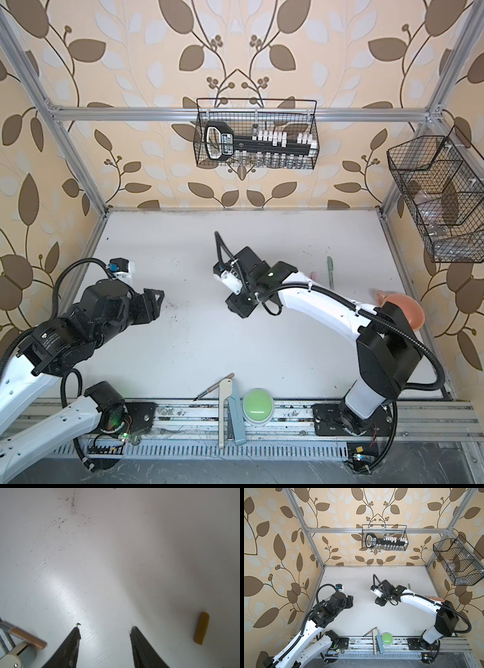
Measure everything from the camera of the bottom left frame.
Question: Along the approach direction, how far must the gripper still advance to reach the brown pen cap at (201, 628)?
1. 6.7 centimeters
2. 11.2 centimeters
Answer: 1. 6.7 centimeters

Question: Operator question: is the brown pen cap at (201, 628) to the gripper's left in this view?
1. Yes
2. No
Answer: 2. No

